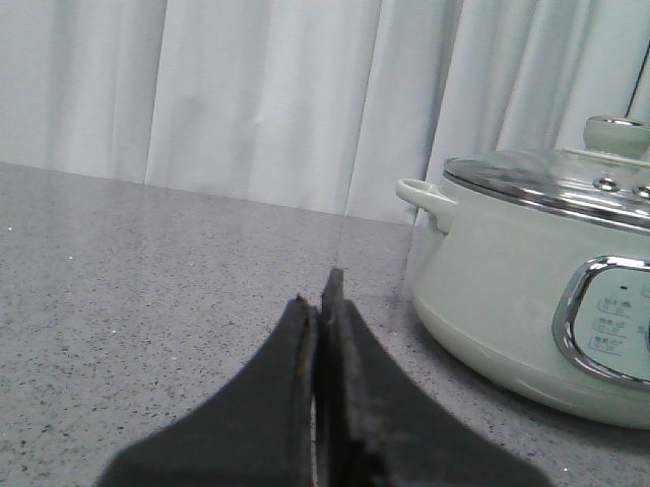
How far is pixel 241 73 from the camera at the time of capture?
2.420ft

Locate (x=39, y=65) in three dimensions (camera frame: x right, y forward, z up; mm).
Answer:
(-413, 724, 224)

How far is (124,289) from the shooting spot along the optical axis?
0.407 meters

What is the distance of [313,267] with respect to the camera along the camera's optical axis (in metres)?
0.531

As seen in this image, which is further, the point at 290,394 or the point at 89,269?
the point at 89,269

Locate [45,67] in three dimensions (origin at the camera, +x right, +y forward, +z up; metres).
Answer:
(-0.405, 0.725, 0.222)

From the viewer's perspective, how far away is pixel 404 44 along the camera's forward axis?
28.74 inches

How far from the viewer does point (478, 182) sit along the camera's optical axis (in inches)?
13.40

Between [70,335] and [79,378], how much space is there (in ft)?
0.173

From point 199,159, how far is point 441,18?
41.6 cm

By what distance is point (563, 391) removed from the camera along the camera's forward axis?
11.86 inches

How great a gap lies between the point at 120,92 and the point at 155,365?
0.545 meters

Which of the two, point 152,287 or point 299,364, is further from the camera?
point 152,287

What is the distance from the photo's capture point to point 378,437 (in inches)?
2.46

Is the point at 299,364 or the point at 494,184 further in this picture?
the point at 494,184

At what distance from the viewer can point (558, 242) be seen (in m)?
0.293

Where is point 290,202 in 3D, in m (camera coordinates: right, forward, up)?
(-0.056, 0.799, 0.030)

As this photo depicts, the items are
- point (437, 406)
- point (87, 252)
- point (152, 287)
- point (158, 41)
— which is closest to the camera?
point (437, 406)

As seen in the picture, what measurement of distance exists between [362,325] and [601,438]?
277 millimetres

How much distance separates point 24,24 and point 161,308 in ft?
1.836

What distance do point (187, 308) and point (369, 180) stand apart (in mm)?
455

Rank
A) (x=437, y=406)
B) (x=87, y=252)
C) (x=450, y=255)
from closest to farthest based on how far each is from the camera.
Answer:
(x=437, y=406) → (x=450, y=255) → (x=87, y=252)

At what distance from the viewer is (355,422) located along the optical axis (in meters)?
0.070
